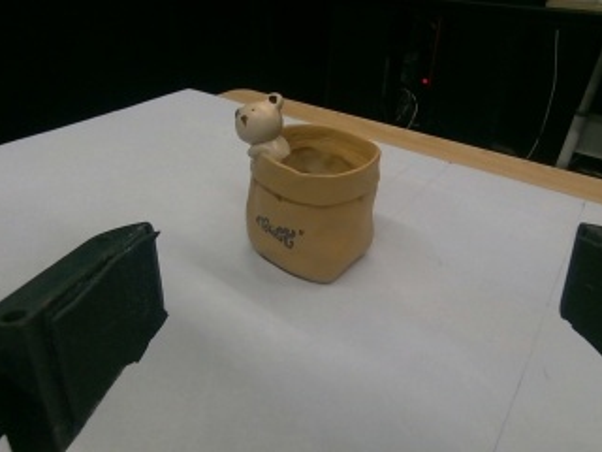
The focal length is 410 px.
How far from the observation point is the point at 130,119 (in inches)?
19.63

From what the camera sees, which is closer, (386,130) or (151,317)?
(151,317)

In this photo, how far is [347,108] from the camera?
155.1cm

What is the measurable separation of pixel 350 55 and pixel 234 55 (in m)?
0.42

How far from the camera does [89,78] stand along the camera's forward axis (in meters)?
1.15

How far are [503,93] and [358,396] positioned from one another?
1530 mm

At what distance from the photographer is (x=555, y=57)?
1361 mm

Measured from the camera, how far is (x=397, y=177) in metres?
0.37

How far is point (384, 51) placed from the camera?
1526mm

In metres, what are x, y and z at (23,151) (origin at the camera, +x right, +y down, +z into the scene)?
(-0.278, -0.075, 0.426)

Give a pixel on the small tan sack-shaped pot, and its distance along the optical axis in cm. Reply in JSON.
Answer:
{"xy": [311, 202], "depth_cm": 22.4}

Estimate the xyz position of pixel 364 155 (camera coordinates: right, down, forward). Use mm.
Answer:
(40, -44, 254)

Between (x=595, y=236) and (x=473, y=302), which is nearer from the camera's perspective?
(x=595, y=236)

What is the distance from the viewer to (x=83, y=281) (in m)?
0.07

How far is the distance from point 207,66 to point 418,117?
101.2 cm

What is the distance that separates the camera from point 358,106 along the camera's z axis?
158.2 cm

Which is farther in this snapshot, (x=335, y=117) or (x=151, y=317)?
(x=335, y=117)

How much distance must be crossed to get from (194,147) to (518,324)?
1.114 feet
